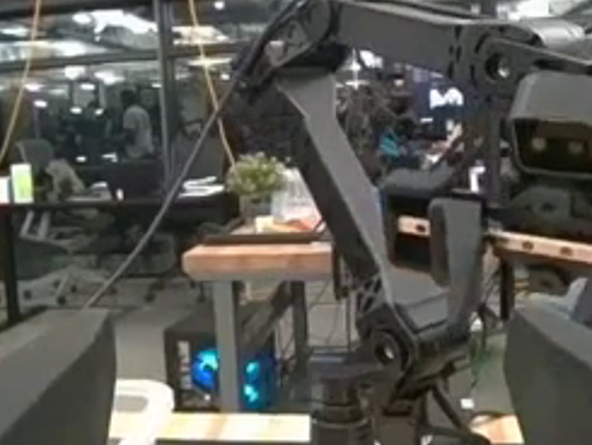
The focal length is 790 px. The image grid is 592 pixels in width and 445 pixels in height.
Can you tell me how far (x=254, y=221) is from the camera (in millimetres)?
2265

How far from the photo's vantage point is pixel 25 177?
13.338 ft

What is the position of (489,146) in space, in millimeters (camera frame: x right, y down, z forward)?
(113, -45, 469)

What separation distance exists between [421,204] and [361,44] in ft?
0.598

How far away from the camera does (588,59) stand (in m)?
0.464

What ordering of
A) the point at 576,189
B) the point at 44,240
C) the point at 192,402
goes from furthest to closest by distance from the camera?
the point at 44,240 > the point at 192,402 > the point at 576,189

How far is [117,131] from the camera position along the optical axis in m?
4.683

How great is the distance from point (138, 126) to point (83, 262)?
2.864 feet

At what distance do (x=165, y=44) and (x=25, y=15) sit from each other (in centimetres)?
93.8

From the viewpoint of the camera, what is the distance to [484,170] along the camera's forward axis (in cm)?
46.2

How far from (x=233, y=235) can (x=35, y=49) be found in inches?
126.36

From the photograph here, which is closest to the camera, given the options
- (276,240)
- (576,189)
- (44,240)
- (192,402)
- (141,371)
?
(576,189)

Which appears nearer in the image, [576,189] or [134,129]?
[576,189]

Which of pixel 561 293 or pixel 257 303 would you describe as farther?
pixel 257 303

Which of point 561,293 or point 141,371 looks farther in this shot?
point 141,371

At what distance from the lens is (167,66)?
4592mm

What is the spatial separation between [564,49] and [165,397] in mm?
323

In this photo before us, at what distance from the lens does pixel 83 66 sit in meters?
4.682

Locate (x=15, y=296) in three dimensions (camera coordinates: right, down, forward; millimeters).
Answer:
(-1582, 415, 4320)

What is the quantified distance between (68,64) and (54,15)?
310 mm

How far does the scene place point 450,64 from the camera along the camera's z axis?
0.522 m

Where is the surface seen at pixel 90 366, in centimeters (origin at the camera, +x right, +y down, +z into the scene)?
(-2.4, 1.7, 9.2)

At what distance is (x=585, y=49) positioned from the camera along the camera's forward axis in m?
0.479
